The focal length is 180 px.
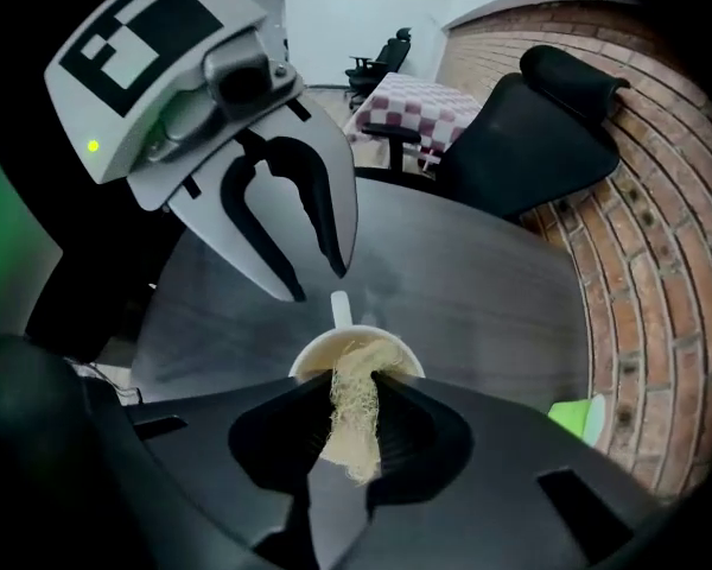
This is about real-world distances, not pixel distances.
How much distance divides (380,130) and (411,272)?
2.286 feet

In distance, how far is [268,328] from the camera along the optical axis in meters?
0.200

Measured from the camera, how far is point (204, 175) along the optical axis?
0.222 feet

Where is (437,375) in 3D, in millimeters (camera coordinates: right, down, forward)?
(97, 109, 192)

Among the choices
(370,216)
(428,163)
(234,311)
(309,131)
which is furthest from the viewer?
(428,163)

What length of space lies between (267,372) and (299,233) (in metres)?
0.192

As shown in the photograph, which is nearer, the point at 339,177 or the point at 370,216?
the point at 339,177

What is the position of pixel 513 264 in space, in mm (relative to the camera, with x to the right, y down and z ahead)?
(280, -36, 259)

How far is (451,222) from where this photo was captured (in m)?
0.279

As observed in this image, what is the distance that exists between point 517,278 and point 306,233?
1.179ft

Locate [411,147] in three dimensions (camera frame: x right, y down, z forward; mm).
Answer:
(262, -644, 702)

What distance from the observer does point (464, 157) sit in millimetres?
529

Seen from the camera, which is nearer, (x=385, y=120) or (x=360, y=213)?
(x=360, y=213)

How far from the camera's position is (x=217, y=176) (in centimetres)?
7.1

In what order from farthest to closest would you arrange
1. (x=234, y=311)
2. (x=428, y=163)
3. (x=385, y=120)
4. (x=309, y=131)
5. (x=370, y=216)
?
1. (x=428, y=163)
2. (x=385, y=120)
3. (x=370, y=216)
4. (x=234, y=311)
5. (x=309, y=131)

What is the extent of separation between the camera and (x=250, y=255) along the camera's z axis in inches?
3.80

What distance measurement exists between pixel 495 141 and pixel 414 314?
0.646m

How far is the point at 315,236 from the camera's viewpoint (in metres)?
0.253

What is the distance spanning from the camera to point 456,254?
0.838 feet

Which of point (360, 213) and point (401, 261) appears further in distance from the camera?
point (360, 213)

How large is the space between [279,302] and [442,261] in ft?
0.762

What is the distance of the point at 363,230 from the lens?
26.0cm

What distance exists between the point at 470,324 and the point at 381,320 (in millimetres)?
124
